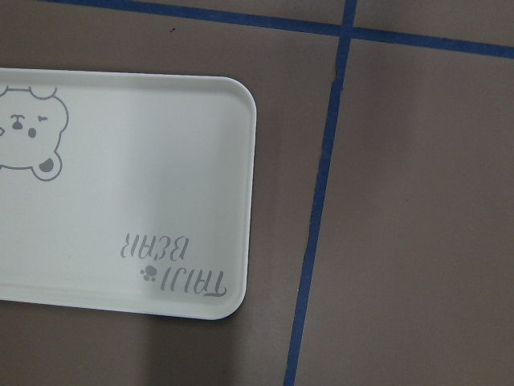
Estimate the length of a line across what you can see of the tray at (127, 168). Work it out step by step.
True size ≈ 22.3 cm
Opposite edges: (119, 310), (128, 74)
Size in pixels = sqrt((128 - 119)^2 + (310 - 74)^2) = 236 px
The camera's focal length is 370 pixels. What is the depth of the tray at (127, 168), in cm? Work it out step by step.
Distance from the camera = focal length * true size / size in pixels = 370 * 22.3 / 236 = 35.0 cm
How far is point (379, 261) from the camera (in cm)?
34.3
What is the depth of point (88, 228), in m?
0.359
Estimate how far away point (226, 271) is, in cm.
35.0
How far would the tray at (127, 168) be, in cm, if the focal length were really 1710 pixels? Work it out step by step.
Distance from the camera = focal length * true size / size in pixels = 1710 * 22.3 / 236 = 161.6 cm
